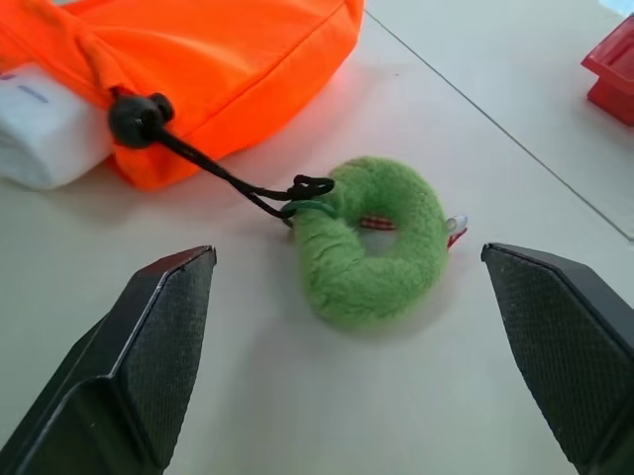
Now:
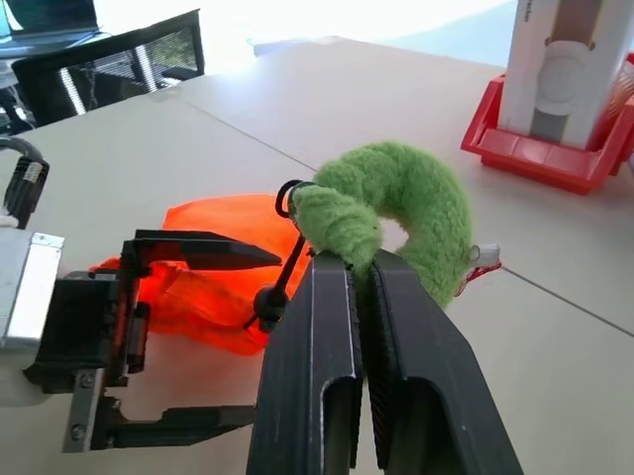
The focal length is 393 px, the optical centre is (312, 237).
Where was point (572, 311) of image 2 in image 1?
out of view
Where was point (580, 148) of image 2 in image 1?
out of view
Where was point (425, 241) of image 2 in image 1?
moved
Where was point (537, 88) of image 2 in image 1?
out of view
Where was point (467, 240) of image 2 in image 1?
moved
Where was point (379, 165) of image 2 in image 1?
moved
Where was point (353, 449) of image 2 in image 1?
on the gripper
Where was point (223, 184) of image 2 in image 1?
out of view
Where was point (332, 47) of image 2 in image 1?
out of view
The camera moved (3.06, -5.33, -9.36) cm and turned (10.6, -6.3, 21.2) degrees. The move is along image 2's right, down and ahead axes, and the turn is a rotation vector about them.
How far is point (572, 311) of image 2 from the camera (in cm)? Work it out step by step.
In image 1: out of view, so can't triangulate
Depth ≈ 25.2 cm
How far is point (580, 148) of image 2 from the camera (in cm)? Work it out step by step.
In image 1: out of view, so can't triangulate
Depth ≈ 34.2 cm
